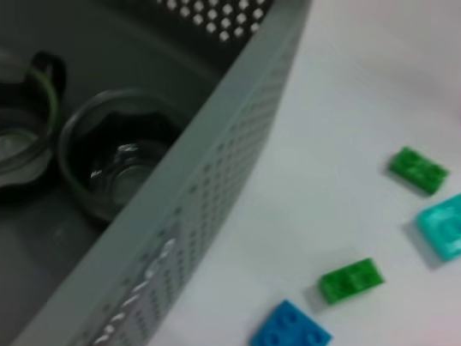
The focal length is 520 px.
(1) How far does the green block seen at 345,282 extend at its longest? No need to be exact.
Solution: About 0.03 m.
